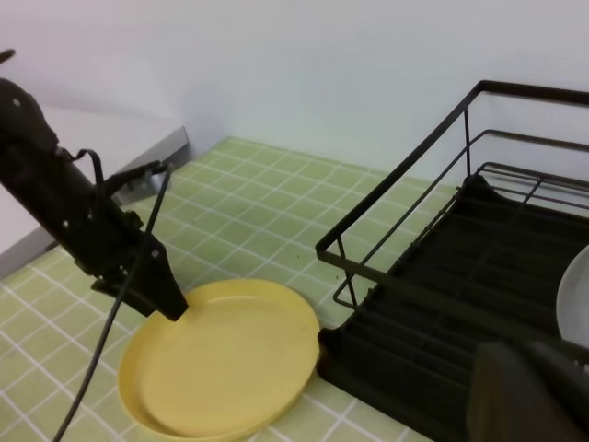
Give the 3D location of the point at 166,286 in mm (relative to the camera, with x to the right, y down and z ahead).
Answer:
(-115, 48, 542)

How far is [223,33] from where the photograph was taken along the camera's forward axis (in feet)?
2.646

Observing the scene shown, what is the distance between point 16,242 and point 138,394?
34.7 centimetres

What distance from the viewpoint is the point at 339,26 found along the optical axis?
676 millimetres

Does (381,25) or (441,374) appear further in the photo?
(381,25)

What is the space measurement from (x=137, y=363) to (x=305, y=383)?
0.173 m

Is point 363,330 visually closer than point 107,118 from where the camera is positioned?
Yes

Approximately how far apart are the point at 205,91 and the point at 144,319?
45.3 cm

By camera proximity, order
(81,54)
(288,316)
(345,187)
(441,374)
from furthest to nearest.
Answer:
(81,54)
(345,187)
(288,316)
(441,374)

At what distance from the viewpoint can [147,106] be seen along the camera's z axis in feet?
3.429

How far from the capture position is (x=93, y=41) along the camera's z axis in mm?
1022

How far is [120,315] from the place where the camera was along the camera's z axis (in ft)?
2.019

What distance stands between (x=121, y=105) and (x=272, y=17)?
0.481 metres

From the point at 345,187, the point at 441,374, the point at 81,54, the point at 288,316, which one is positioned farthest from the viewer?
the point at 81,54

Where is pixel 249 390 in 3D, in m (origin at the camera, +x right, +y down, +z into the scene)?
(-0.031, 0.137, 0.500)

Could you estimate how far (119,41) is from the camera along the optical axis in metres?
0.976

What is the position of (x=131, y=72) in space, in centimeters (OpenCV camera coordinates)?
(-27.5, -29.6, 101.0)

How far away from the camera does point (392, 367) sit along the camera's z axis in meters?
0.471

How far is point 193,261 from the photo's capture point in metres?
0.678

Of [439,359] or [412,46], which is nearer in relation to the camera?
[439,359]

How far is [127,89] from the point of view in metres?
1.053

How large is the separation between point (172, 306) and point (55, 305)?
7.06 inches

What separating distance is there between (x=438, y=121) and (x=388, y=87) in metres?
0.073
